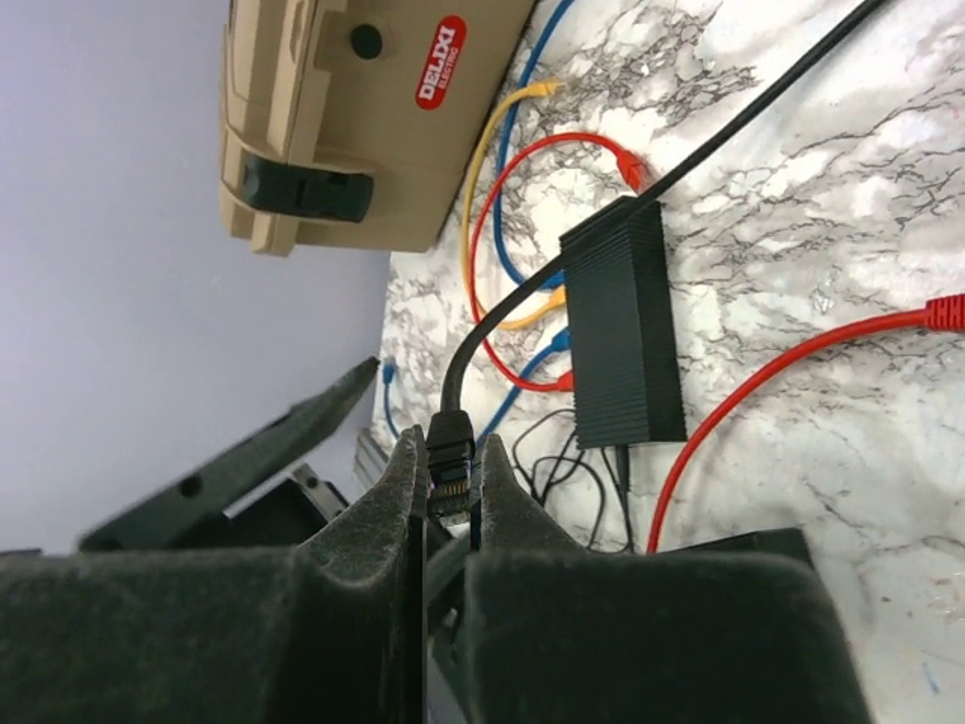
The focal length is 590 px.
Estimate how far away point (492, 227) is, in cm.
53.6
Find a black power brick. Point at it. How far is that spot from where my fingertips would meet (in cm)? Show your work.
Where the fingertips would meet: at (463, 444), depth ≈ 14.9 cm
Black power brick: at (628, 398), depth ≈ 32.7 cm
Ahead = object depth − fingertip depth = 32.7 − 14.9 = 17.8 cm
Right of the fingertips ≈ 8.4 cm
Down from the fingertips ≈ -0.1 cm
Straight-line distance = √(ahead² + right² + down²) = √(17.8² + 8.4² + (-0.1)²) = 19.7 cm
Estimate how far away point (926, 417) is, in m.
0.218
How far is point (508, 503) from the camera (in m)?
0.095
